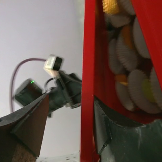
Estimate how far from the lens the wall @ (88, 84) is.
About 12.8 cm.
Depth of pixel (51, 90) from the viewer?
About 36.7 cm.
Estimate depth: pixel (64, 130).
About 84.6 cm.
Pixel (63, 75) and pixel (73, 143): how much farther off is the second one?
About 54.3 cm.
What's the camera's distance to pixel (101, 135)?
About 8.6 cm.
